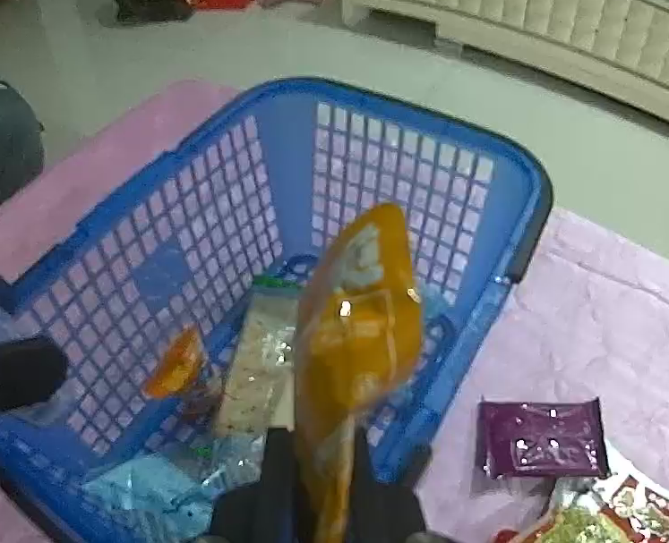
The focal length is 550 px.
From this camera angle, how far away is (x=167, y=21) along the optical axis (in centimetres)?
168.4

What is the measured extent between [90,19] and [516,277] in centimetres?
209.1

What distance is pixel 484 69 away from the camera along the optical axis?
141.5cm

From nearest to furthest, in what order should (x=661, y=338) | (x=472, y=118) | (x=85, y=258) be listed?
(x=85, y=258)
(x=661, y=338)
(x=472, y=118)

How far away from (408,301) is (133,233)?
0.200 m

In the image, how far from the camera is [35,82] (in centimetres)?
146.5

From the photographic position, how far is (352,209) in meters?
0.340

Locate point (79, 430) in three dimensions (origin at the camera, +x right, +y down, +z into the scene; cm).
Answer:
(-13.3, 8.3, 25.7)

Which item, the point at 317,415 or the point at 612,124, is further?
the point at 612,124

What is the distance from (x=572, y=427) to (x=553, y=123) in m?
1.146

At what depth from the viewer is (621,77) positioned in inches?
49.10

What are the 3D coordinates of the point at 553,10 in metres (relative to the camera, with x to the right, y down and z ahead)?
(0.572, -0.686, 1.238)

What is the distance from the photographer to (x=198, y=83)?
556mm

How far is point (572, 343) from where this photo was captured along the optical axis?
0.328 metres

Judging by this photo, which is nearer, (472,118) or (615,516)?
(615,516)

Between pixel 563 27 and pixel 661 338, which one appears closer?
pixel 661 338

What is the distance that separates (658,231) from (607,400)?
90.3cm

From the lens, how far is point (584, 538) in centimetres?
23.6

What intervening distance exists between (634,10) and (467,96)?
509 mm

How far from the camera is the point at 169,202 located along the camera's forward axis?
27.1 centimetres

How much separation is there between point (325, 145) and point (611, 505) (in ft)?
0.862

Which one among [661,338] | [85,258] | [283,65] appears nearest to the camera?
[85,258]

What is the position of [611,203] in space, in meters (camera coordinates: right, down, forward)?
(0.594, -0.152, 1.069)
